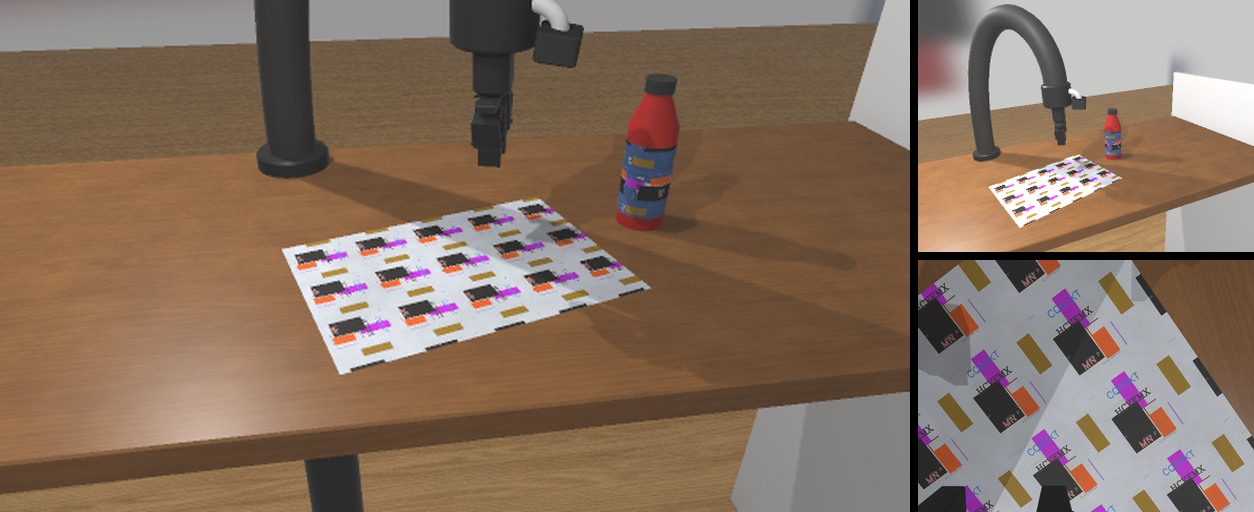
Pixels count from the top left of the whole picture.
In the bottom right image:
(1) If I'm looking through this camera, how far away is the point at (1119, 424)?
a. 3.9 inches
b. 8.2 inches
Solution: b.
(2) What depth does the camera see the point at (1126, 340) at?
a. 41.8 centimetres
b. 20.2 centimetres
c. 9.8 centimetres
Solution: b.
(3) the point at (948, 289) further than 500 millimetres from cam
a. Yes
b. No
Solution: b.
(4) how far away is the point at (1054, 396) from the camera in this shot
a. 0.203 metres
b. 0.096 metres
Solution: a.
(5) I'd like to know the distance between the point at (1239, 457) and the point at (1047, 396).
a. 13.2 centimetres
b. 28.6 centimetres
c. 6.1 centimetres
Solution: a.
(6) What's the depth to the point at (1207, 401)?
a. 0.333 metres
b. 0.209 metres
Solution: b.
